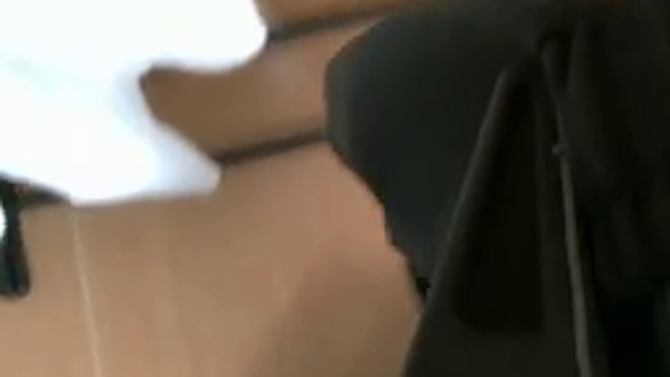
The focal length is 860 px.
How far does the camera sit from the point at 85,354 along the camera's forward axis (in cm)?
127.4

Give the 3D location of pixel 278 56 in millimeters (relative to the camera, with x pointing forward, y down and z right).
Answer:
(1302, -197, -78)

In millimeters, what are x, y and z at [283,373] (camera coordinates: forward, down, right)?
(1254, 252, -63)

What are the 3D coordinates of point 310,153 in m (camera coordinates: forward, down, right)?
(1.289, -0.054, -0.031)

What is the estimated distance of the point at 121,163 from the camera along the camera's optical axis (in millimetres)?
715

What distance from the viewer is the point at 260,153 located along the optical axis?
1288 millimetres

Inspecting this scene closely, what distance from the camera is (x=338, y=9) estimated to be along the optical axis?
4.280 ft

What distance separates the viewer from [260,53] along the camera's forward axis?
1.303 metres

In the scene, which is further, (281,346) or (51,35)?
(281,346)

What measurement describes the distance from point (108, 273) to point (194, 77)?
11.67 inches

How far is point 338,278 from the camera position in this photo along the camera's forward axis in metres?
1.266

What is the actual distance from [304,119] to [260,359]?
34.2 centimetres

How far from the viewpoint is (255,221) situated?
128.3cm

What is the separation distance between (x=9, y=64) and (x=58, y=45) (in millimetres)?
125

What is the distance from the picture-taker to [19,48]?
547 mm

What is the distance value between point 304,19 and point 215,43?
456mm

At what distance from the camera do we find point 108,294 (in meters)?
1.282

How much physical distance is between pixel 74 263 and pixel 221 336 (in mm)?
224

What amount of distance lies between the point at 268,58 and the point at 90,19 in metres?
0.625
